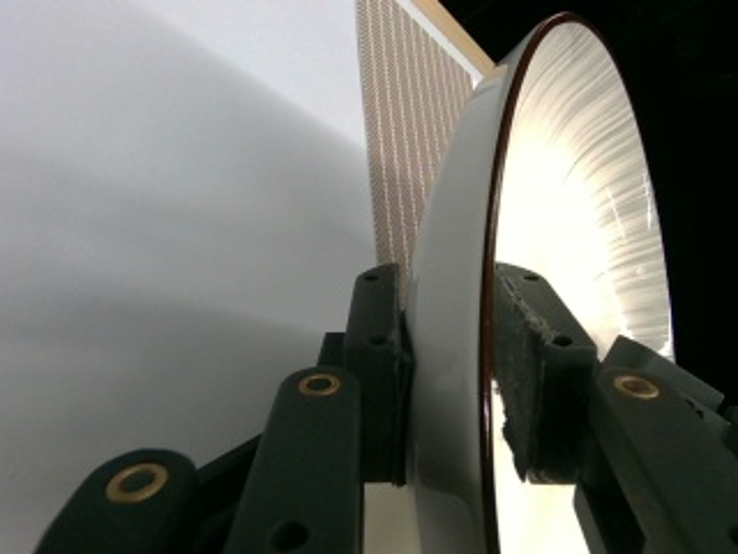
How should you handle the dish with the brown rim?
Grip gently and don't drop it.
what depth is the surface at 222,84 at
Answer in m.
0.213
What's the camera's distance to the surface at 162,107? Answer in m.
0.187
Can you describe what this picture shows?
My dark gripper is holding a shiny white dish with a brown rim on its edge, beside a white surface and a striped woven-looking strip.
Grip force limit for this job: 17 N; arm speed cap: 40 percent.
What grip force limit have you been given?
The grip force limit is 17 N.
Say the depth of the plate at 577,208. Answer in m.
0.195
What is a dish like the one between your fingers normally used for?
It is normally used for serving or holding food.
